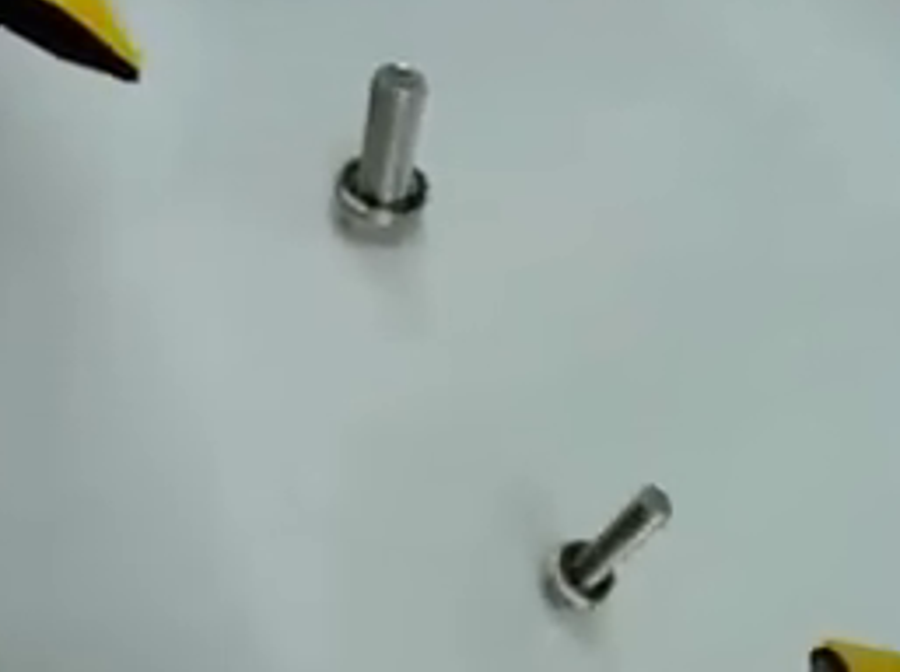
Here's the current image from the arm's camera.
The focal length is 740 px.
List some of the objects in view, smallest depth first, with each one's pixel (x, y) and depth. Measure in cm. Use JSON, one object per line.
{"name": "silver metal bolt", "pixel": [583, 572], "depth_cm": 19.6}
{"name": "silver metal bolt", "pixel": [383, 190], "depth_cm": 27.0}

